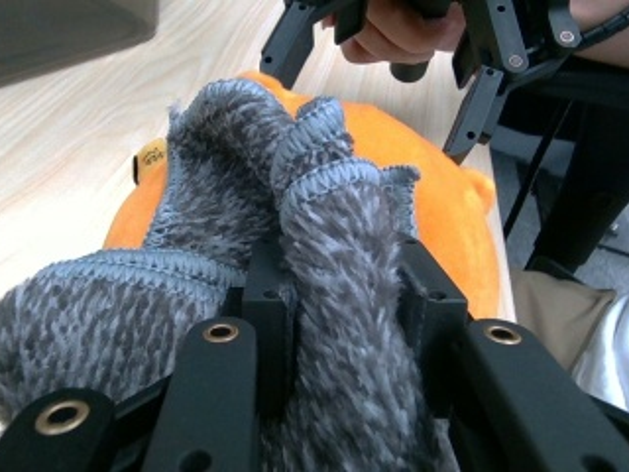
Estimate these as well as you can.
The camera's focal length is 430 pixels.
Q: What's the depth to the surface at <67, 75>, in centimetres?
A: 28.8
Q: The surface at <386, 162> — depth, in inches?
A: 5.9
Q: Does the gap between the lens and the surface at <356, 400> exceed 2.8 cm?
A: yes
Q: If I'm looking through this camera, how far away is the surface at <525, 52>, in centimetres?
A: 16.9
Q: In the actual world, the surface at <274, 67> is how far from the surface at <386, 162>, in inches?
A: 2.3
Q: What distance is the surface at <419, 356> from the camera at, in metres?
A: 0.077
